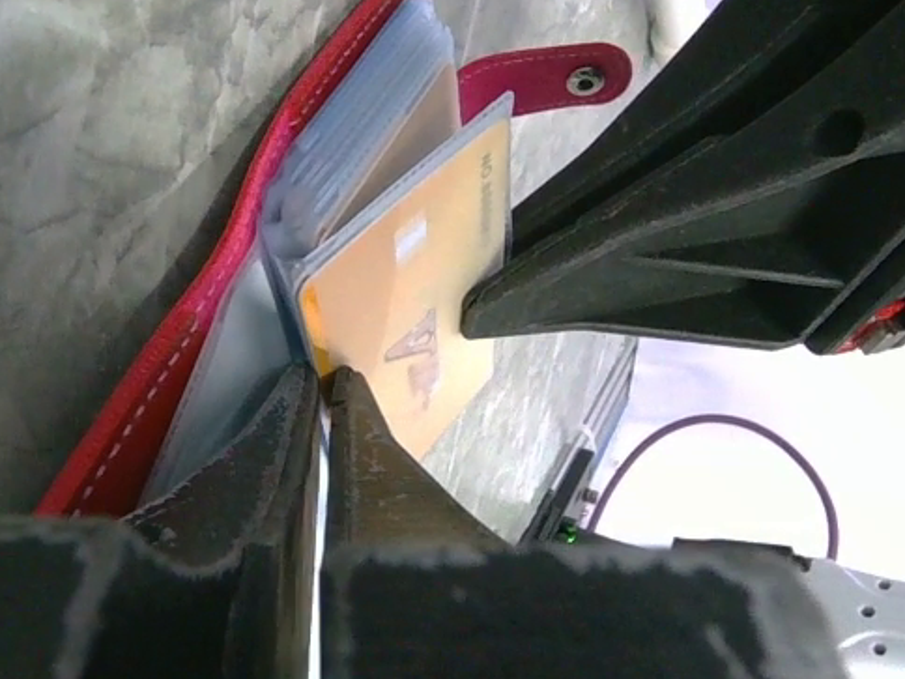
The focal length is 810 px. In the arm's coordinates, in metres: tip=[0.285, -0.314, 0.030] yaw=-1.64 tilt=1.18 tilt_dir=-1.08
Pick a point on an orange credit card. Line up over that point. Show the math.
Orange credit card: pixel (406, 292)
Spot straight below the gripper: (253, 362)
Offset right in the image: about 0.016 m
Offset up in the image: about 0.013 m
Image right, in the arm's axes = (cos(yaw), sin(yaw)) = (cos(-1.64), sin(-1.64)) = (-0.069, -0.998)
Image up, in the arm's axes = (-sin(yaw), cos(yaw)) = (0.998, -0.069)
Move = offset right * image right + offset up * image up = 0.016 * (-0.069, -0.998) + 0.013 * (0.998, -0.069) = (0.012, -0.017) m
Target = tip + move = (0.285, -0.314) + (0.012, -0.017) = (0.297, -0.331) m
Length of the move = sqrt(0.012^2 + (-0.017)^2) = 0.021 m
Lined up already (within 0.02 m)? 0.021 >= 0.02, so no
